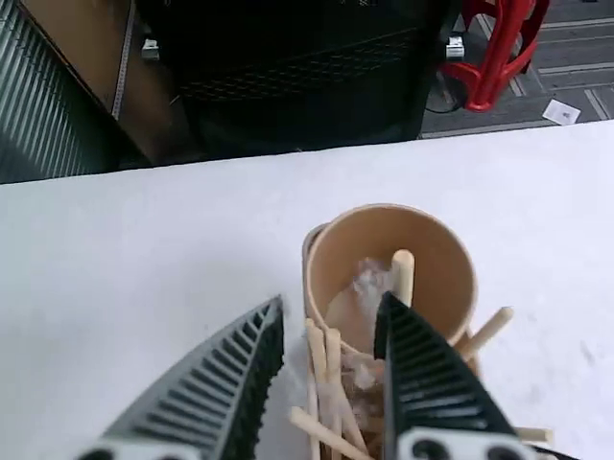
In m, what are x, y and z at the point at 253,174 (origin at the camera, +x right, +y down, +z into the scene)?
(-0.056, -0.059, 0.453)

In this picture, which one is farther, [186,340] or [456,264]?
[186,340]

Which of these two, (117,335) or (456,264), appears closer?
(456,264)

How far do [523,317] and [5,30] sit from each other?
42.19 inches

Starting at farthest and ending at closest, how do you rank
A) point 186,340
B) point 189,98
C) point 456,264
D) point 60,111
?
1. point 60,111
2. point 189,98
3. point 186,340
4. point 456,264

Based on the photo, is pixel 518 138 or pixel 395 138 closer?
pixel 518 138

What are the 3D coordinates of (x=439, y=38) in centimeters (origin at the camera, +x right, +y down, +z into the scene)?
(21.5, -31.1, 70.4)

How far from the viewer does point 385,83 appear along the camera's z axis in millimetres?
767

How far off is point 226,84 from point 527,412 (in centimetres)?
63.6

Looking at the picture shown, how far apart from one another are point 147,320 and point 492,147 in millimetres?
383

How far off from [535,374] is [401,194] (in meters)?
0.195

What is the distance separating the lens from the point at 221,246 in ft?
1.356

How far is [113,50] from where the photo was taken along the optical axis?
121.7cm

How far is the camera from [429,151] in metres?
0.459

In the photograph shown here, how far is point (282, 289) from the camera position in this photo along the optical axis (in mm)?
390

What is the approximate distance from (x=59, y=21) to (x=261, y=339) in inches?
45.43

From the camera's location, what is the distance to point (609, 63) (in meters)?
1.645

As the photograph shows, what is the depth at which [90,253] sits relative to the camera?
1.362 feet

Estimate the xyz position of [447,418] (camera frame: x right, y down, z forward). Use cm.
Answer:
(2.7, 3.6, 8.3)

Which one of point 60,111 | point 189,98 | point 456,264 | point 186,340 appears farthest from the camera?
point 60,111

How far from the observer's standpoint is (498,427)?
0.262 ft

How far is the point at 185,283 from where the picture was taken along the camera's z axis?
0.396m

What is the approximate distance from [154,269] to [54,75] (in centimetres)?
87.9
